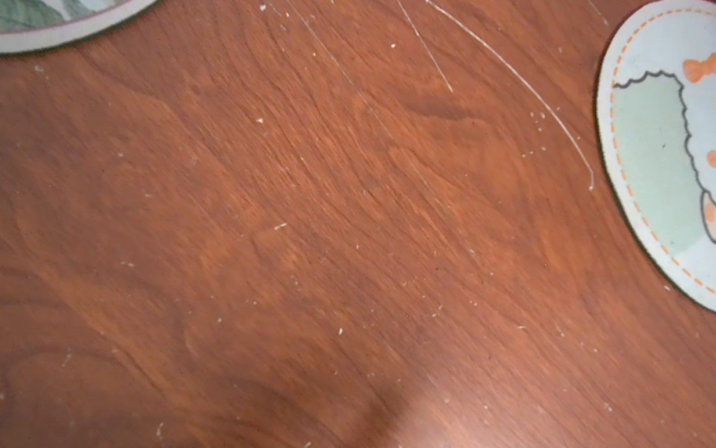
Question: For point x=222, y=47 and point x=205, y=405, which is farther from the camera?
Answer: point x=222, y=47

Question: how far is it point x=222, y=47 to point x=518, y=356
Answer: 16.5 cm

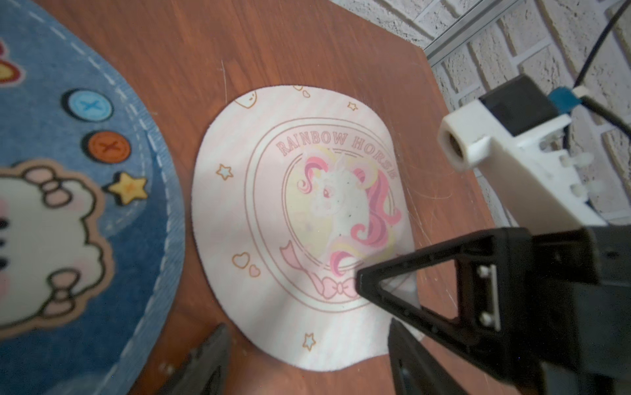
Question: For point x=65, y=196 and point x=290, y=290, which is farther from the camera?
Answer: point x=290, y=290

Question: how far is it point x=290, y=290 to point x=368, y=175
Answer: 11.4 cm

